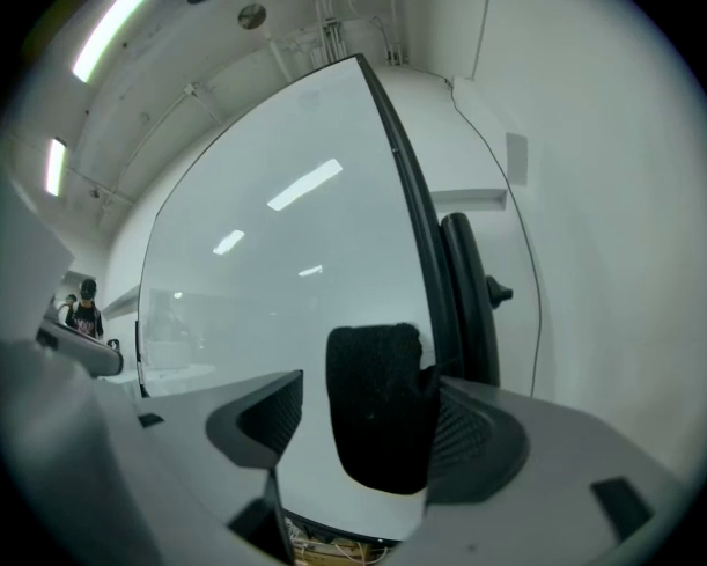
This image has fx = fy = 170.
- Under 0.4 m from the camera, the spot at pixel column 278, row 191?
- Yes.
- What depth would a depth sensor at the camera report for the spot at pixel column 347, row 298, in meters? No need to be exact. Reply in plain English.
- The spot at pixel column 347, row 298 has a depth from the camera of 0.14 m.
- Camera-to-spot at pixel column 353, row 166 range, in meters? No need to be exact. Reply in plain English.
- The depth of the spot at pixel column 353, row 166 is 0.16 m.
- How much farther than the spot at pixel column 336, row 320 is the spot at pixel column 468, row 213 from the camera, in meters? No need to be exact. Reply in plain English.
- Seen from the camera, the spot at pixel column 468, row 213 lies further off than the spot at pixel column 336, row 320 by about 0.40 m.
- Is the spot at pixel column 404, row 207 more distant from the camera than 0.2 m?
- No.
